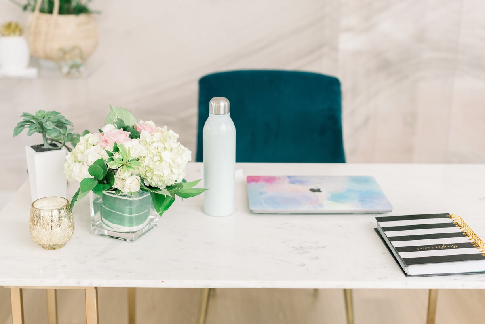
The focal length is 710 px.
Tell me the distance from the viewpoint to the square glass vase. 1.36 m
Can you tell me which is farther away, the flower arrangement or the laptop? The laptop
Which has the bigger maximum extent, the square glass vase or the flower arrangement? The flower arrangement
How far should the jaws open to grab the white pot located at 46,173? 0.07 m
